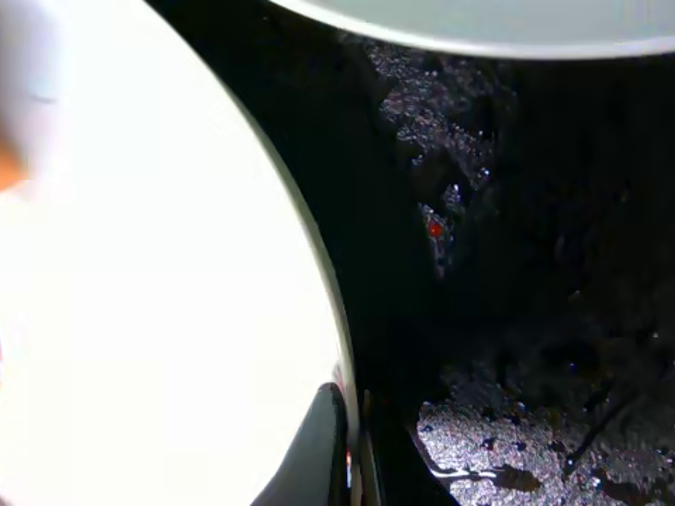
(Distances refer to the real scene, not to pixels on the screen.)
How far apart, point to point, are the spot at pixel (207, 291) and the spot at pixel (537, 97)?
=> 7.7 cm
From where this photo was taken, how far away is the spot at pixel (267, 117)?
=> Looks like 9.0 cm.
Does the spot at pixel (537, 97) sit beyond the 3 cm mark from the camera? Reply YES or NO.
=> YES
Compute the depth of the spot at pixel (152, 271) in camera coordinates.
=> About 10.7 cm.
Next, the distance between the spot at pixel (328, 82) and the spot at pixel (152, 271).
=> It comes to 6.0 cm.
